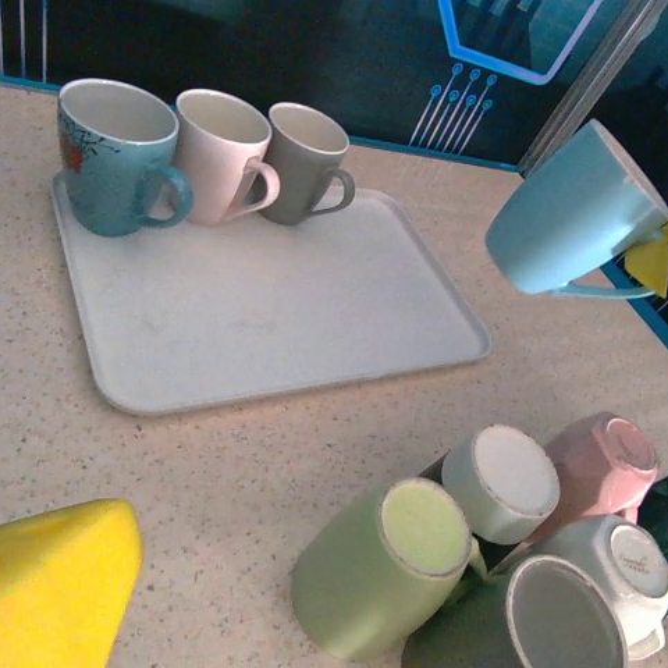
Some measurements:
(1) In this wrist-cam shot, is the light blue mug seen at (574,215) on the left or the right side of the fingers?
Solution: right
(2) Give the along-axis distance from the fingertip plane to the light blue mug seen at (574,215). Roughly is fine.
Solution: 27 centimetres
